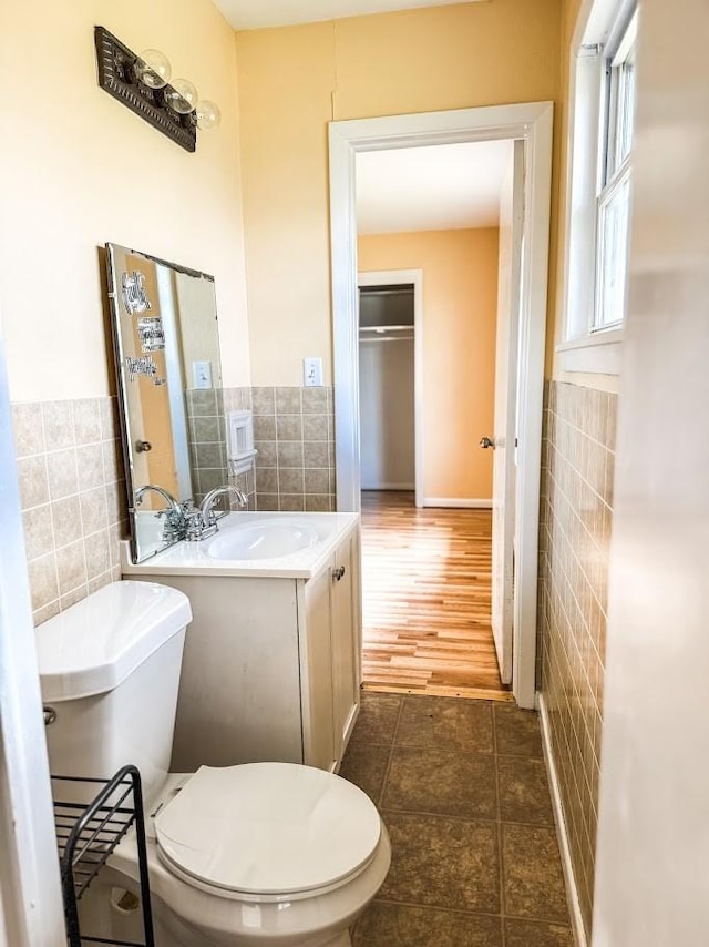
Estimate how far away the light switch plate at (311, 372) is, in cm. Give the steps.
Opposite edges: (313, 357), (313, 387)
Actual size ≈ 11.7 cm
Size in the image = 387 - 357 = 30 px
Focal length ≈ 620 px
Distance = focal length × actual size / size in the image = 620 × 11.7 / 30 = 241.8 cm
